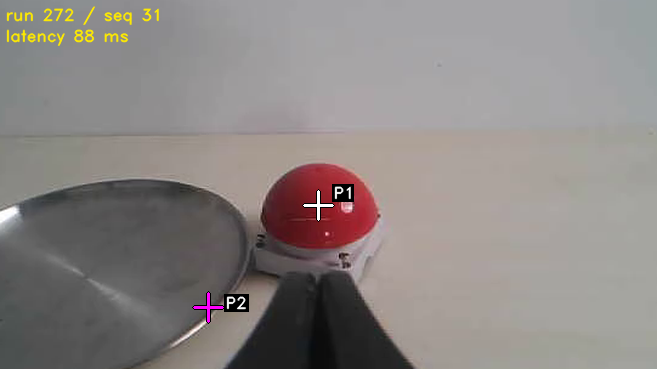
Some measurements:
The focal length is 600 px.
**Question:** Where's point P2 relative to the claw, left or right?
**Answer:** left

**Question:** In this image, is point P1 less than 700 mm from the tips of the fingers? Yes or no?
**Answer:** yes

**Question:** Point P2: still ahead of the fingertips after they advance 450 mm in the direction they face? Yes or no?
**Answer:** no

